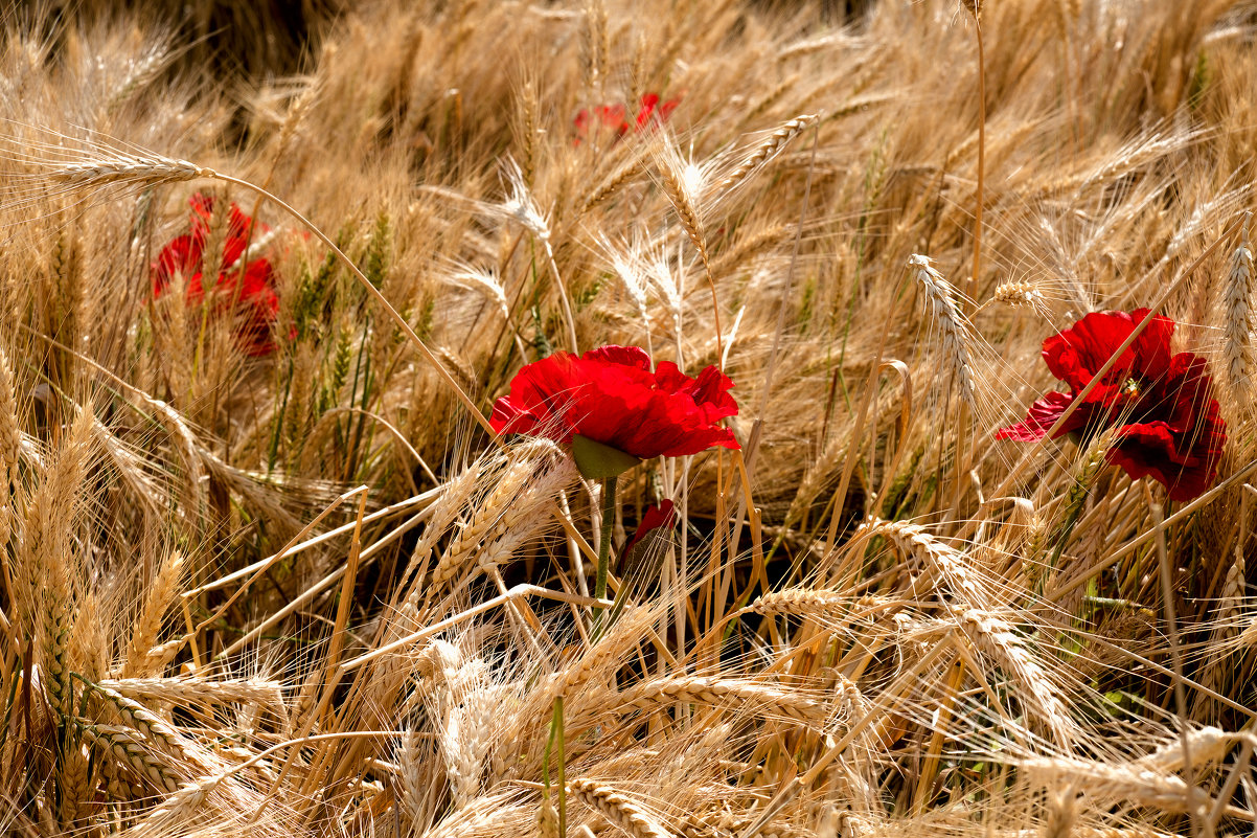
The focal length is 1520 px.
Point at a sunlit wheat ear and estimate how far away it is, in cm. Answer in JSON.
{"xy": [1119, 783], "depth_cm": 48.3}
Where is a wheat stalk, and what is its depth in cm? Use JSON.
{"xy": [726, 696], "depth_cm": 57.6}
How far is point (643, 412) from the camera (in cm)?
59.9
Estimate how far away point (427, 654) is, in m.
0.608
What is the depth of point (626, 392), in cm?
59.3
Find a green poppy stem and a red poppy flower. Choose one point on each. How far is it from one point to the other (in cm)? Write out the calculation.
Green poppy stem: at (604, 535), depth ≈ 62.9 cm
Red poppy flower: at (618, 404), depth ≈ 59.5 cm
Difference across the image ≈ 5.4 cm
Depth difference = 62.9 − 59.5 = 3.4 cm
Distance = √(difference across the image² + depth difference²) = √(5.4² + 3.4²) = 6.4 cm
